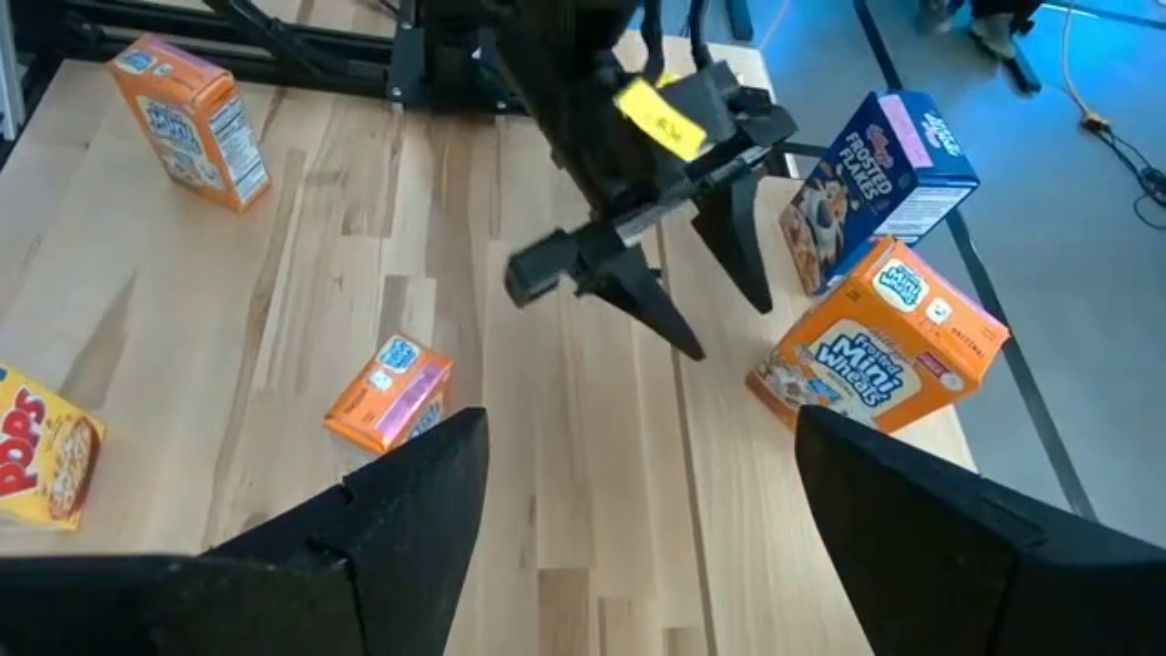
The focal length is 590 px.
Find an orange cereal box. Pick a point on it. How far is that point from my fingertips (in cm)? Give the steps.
Where the fingertips would meet: at (653, 429), depth ≈ 10.9 cm
Orange cereal box: at (390, 403), depth ≈ 34.3 cm
Forward = object depth − fingertip depth = 34.3 − 10.9 = 23.4 cm
Right of the fingertips ≈ -13.0 cm
Down from the fingertips ≈ 2.5 cm
Distance = √(forward² + right² + down²) = √(23.4² + (-13.0)² + 2.5²) = 26.9 cm
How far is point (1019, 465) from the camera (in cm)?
163.3
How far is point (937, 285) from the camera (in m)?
0.282
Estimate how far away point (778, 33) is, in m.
2.443
